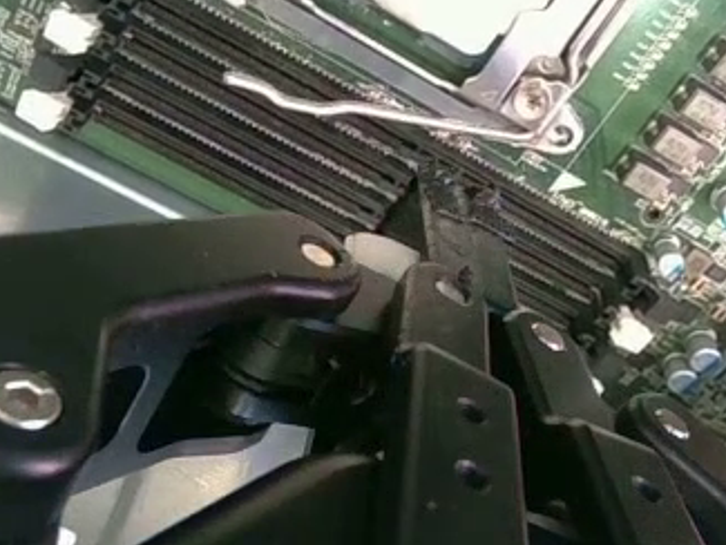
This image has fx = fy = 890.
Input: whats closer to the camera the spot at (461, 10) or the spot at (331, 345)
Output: The spot at (331, 345).
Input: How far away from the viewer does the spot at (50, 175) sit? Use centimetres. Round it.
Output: 21 centimeters.
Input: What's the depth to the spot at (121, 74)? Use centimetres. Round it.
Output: 20 centimeters.
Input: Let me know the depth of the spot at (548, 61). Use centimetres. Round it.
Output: 19 centimeters.
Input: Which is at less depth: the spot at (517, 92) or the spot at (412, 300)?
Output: The spot at (412, 300).
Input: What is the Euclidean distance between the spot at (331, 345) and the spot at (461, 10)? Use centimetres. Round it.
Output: 10 centimeters.
